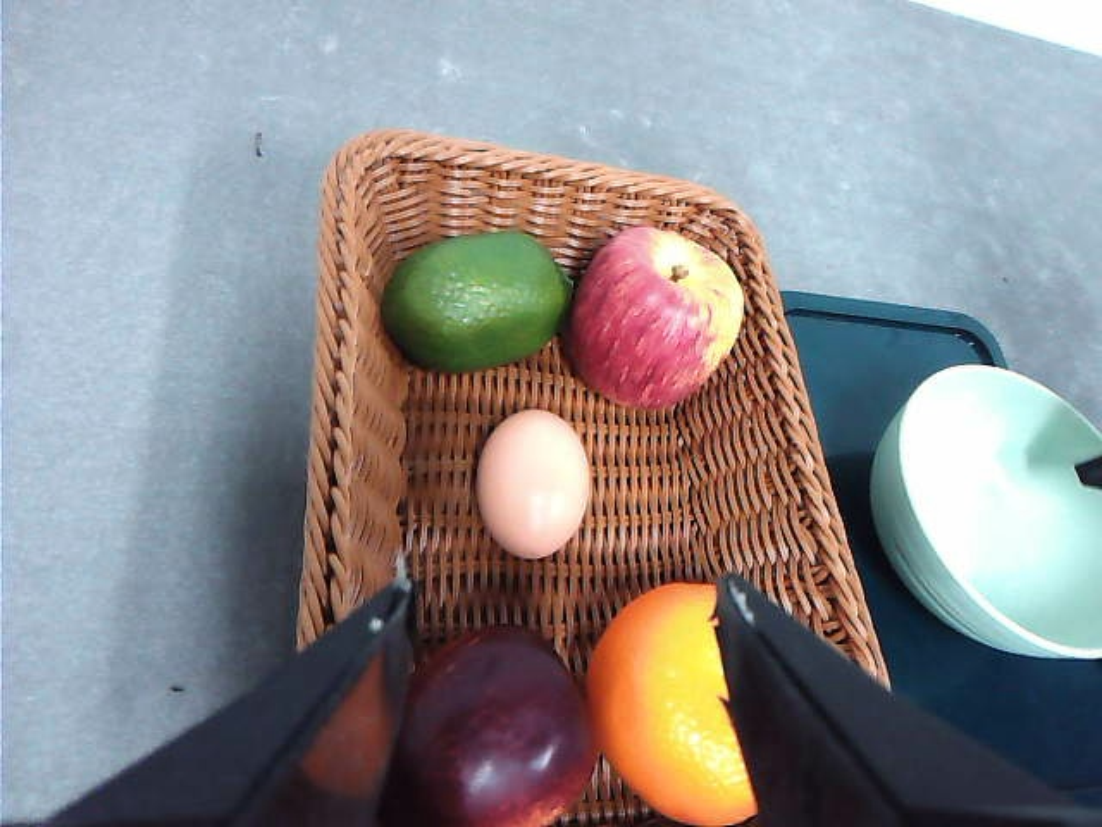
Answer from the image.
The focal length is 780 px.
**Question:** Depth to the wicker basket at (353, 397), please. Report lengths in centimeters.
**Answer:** 26.8cm

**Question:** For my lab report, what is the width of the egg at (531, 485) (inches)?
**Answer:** 1.7in

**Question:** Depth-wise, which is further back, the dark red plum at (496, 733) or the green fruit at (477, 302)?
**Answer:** the green fruit

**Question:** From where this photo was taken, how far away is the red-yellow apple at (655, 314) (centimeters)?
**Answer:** 30.8cm

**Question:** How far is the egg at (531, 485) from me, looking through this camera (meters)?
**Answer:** 0.290m

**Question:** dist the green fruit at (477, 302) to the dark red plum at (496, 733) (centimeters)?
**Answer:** 15.7cm

